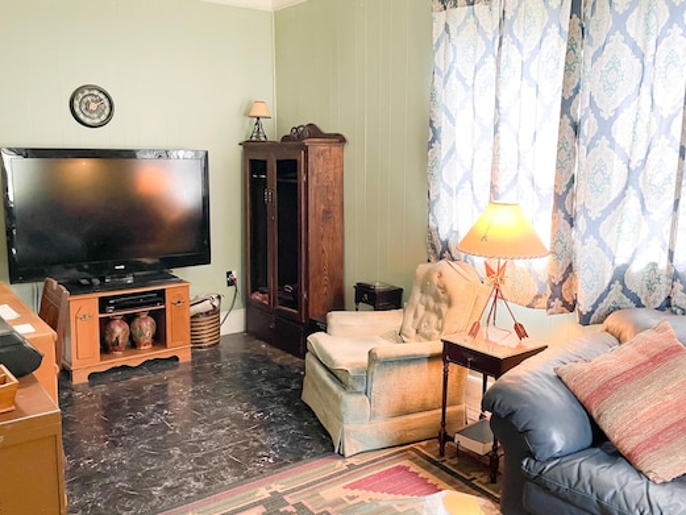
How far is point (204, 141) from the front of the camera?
5.25 m

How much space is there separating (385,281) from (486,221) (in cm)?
156

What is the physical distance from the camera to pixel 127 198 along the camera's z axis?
4675mm

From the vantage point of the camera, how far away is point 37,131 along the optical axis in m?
4.51

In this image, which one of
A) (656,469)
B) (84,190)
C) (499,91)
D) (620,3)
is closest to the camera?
(656,469)

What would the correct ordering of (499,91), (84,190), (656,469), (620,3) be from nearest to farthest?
(656,469) < (620,3) < (499,91) < (84,190)

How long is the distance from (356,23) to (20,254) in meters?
2.74

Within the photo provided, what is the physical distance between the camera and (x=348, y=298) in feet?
16.3

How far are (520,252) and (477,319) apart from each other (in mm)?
648

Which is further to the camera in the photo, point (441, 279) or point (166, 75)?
point (166, 75)

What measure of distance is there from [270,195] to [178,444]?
83.3 inches

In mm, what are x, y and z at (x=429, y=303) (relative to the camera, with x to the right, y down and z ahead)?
(491, 260, 3754)

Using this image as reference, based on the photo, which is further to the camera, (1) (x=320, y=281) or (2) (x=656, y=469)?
(1) (x=320, y=281)

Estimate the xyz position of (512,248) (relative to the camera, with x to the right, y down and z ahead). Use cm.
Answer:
(77, -4, 300)

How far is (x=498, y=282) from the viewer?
3.20 metres

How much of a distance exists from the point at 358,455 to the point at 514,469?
102cm

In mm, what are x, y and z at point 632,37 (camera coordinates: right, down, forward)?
(1289, -978, 2950)

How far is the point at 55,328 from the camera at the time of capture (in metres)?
3.32

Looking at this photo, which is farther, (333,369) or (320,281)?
(320,281)

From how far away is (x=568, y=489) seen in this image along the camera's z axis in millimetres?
2274

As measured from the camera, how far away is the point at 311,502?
9.46ft

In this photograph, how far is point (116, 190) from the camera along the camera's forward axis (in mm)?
4628

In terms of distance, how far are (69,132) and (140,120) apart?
0.52 meters
